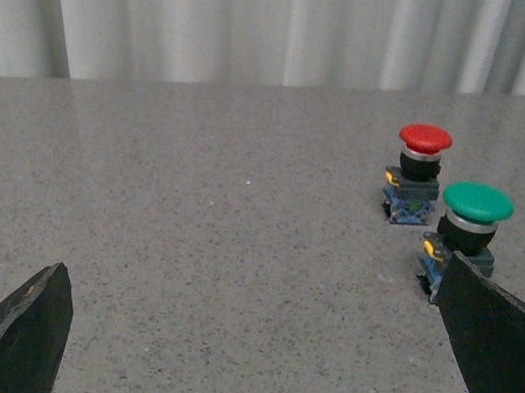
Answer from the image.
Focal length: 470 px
A scan reads the image's pixels row by row starting from the bottom. Which does it reach first, the red-capped button at column 428, row 139 or the green-capped button at column 477, row 201?
[1] the green-capped button
[2] the red-capped button
-> [1]
If the green-capped button at column 477, row 201 were shoved to the right across the picture, would it head toward the edge or the middle?
[1] the edge
[2] the middle
-> [1]
With pixel columns counted from the left edge, is the centre column minus the green-capped button at column 477, row 201's column positive or negative?
[1] negative
[2] positive
-> [1]
